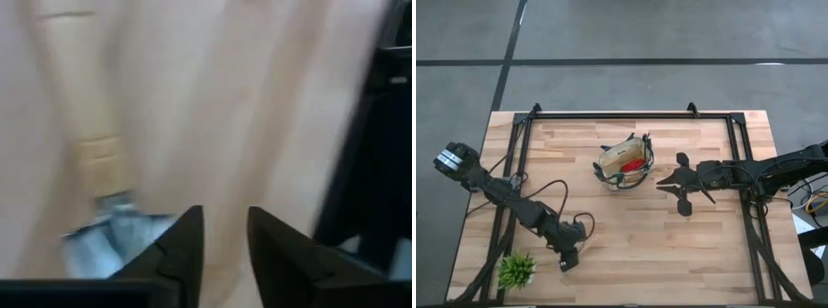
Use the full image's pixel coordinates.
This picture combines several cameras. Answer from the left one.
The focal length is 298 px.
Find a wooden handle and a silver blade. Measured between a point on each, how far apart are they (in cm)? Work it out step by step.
Wooden handle: pixel (83, 101), depth ≈ 13.4 cm
Silver blade: pixel (110, 241), depth ≈ 13.9 cm
Gap across the image ≈ 6.6 cm
Depth gap = 13.9 - 13.4 = 0.5 cm
Straight-line distance = √(gap across the image² + depth gap²) = √(6.6² + 0.5²) = 6.6 cm
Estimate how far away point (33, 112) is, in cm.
12.4
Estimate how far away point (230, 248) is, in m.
0.214
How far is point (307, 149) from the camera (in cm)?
25.4
